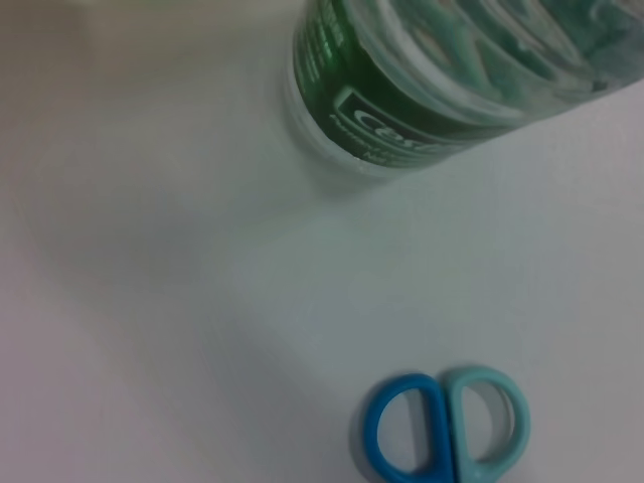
Which has the larger distance to the camera, the point at (621, 56) or the point at (196, 356)?
Probably the point at (196, 356).

How far away from the viewer does the point at (234, 114) sit, in inches?
It's roughly 7.4 inches from the lens.

Can you tell if the point at (304, 74) is closer to the camera than the point at (317, 430)? Yes or no?
Yes.

Please give distance of the point at (621, 56) from the point at (499, 253). (Unit: inches)
Approximately 4.8 inches.

If I'm looking through this camera, how far away is the point at (549, 139), in inches?
8.2 inches.

the depth at the point at (499, 253), in inches?
I'd say 8.0 inches.

What is the direct line distance between the point at (317, 430) and the point at (304, 74), in inches?
Best guess: 4.2 inches.

